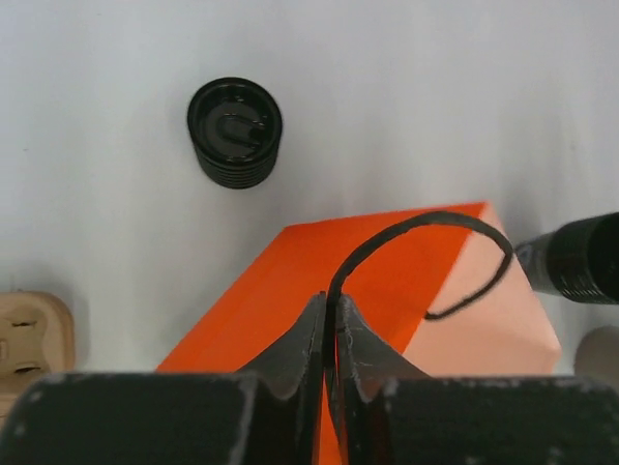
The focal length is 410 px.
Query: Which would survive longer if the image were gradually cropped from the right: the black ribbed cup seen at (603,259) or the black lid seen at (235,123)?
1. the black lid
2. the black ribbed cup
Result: 1.
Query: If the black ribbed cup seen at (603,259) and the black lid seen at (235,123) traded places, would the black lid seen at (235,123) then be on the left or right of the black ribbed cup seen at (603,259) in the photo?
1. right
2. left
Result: 1.
